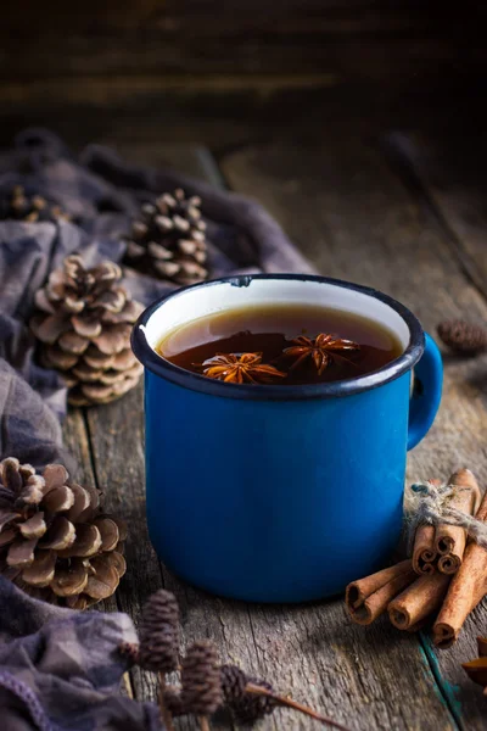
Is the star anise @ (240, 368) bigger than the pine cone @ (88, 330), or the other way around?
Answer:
the pine cone
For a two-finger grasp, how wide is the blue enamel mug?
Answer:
8.2 centimetres
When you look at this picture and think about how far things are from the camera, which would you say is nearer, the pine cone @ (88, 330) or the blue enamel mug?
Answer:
the blue enamel mug
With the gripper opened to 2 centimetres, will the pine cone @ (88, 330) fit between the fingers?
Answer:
no
